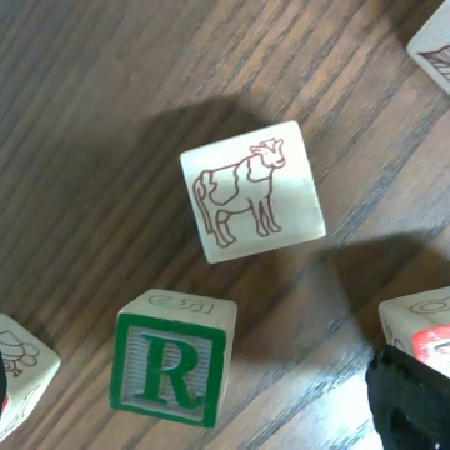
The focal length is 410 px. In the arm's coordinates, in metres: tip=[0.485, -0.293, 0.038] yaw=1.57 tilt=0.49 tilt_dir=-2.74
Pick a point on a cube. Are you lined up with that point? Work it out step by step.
Cube: at (174, 333)
Where the gripper would land: (185, 356)
Error right in the picture ≈ -0.003 m
Error up in the picture ≈ 0.006 m
Picture right, in the arm's axes = (cos(yaw), sin(yaw)) = (cos(1.57), sin(1.57)) = (0.001, 1.000)
Picture up, in the arm's axes = (-sin(yaw), cos(yaw)) = (-1.000, 0.001)
Move = error right × picture right + error up × picture up = -0.003 × (0.001, 1.000) + 0.006 × (-1.000, 0.001) = (-0.006, -0.003) m
New position = tip + move = (0.485, -0.293) + (-0.006, -0.003) = (0.479, -0.296) m
Distance to move = √((-0.006)² + (-0.003)²) = 0.007 m
Lined up (within 0.02 m)? 0.007 < 0.02, so yes
